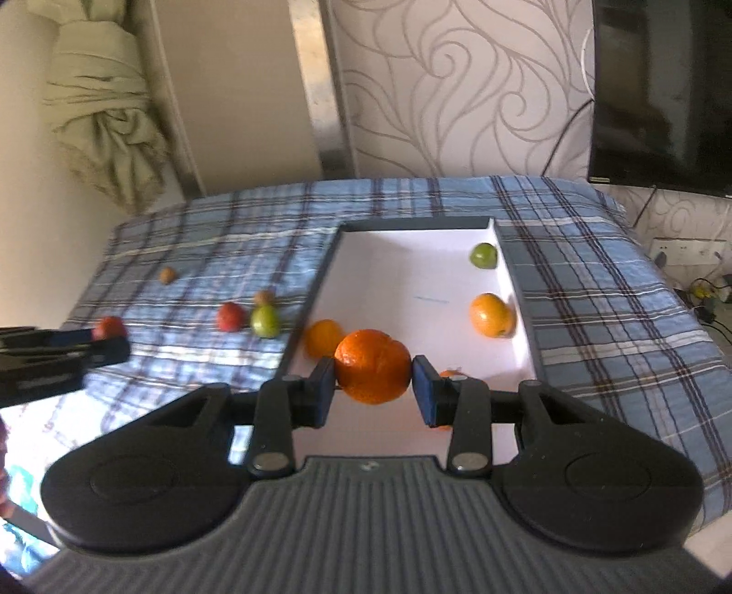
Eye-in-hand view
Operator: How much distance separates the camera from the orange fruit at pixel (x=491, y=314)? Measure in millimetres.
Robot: 251 mm
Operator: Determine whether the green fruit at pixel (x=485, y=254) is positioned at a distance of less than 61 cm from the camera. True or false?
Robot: true
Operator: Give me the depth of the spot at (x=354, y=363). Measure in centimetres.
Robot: 12 cm
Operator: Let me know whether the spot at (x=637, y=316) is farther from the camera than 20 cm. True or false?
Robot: true
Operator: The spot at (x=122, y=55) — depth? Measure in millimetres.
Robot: 403 mm
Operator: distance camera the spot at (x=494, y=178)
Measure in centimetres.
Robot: 49 cm
